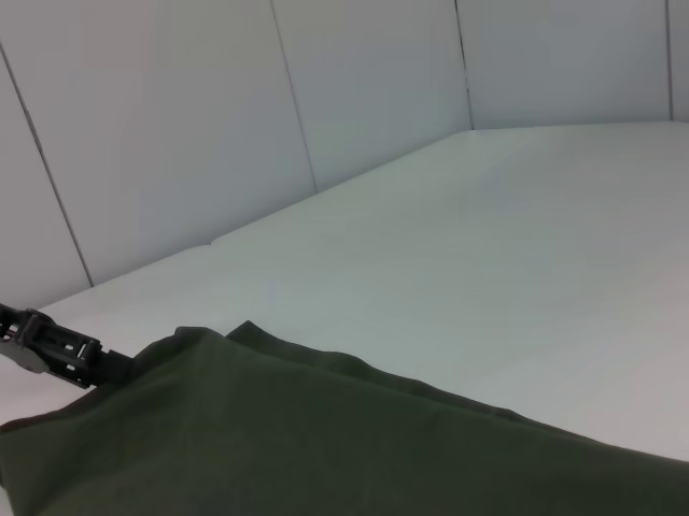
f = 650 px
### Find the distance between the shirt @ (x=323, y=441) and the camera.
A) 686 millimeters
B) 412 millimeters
B) 412 millimeters

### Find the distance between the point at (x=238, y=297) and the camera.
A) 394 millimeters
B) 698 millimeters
B) 698 millimeters

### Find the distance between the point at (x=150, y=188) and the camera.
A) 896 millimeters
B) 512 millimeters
A) 896 millimeters

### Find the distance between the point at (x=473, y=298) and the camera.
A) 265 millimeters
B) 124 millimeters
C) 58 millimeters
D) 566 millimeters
D) 566 millimeters

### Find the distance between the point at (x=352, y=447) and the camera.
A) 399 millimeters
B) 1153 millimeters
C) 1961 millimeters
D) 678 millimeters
A) 399 millimeters

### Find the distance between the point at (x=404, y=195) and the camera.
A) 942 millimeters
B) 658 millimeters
A) 942 millimeters

